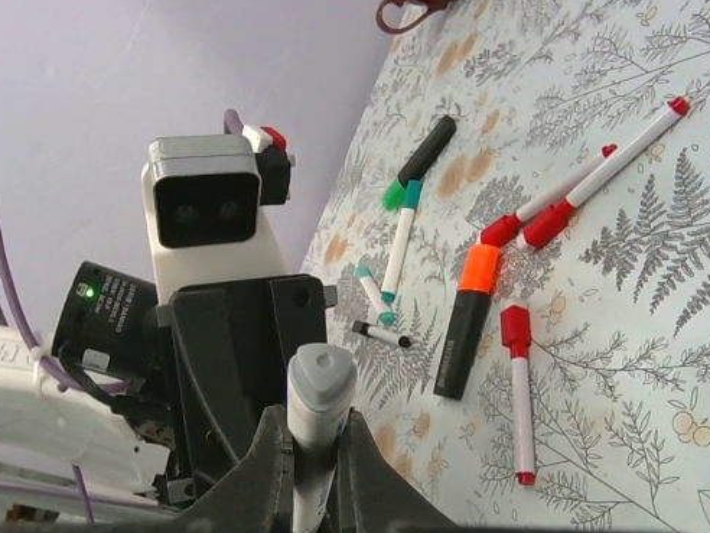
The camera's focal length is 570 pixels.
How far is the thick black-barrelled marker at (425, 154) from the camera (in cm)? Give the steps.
Physical size ≈ 10.7 cm
Opposite edges: (386, 208), (452, 119)
Size in the image = √((452 - 386)² + (208 - 119)²) = 111 px
Depth = focal length · physical size / size in the image = 570 · 10.7 / 111 = 54.9 cm
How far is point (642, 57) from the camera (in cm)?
31.6
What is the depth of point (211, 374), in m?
0.215
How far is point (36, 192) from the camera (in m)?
0.786
